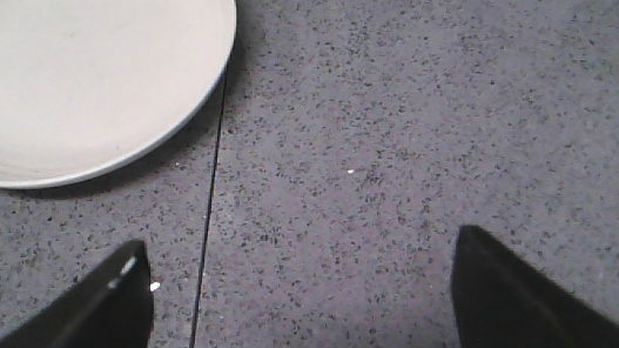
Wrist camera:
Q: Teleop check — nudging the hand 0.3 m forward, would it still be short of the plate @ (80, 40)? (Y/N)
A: N
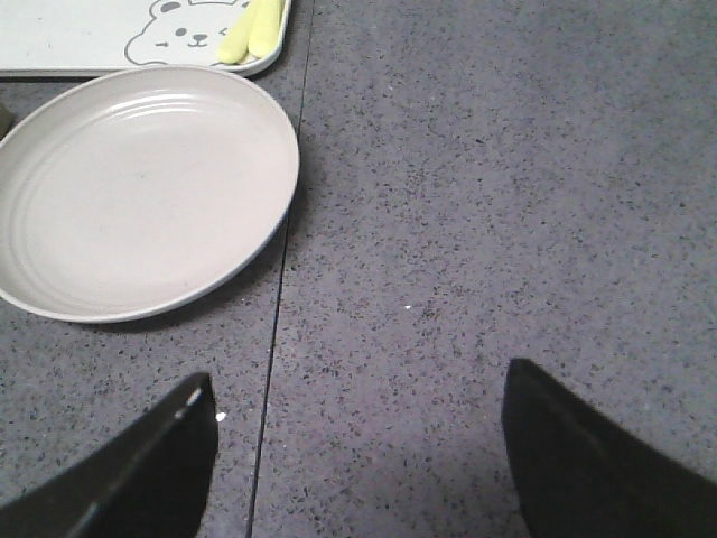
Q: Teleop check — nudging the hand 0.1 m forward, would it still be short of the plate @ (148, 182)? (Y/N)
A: Y
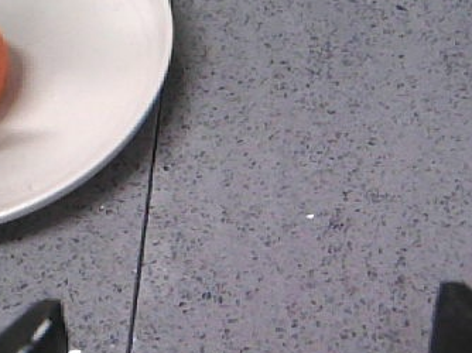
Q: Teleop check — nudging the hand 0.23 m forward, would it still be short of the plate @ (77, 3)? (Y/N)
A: Y
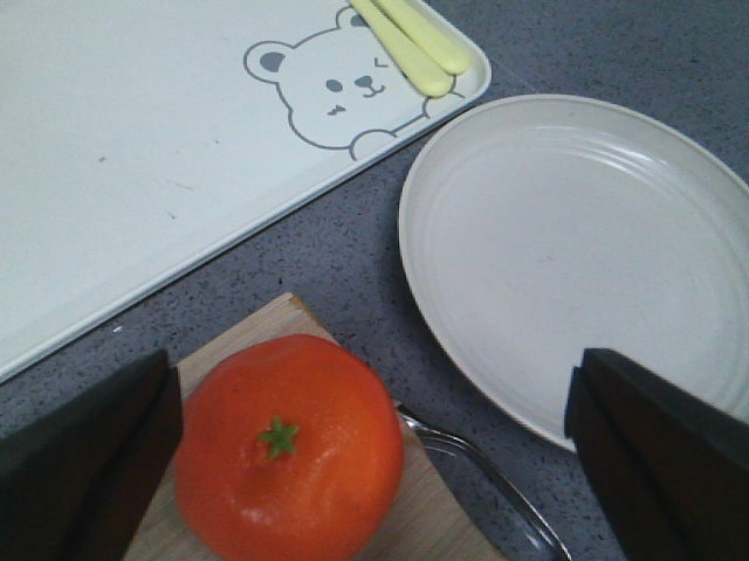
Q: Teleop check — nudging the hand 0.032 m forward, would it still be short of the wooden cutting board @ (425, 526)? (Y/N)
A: Y
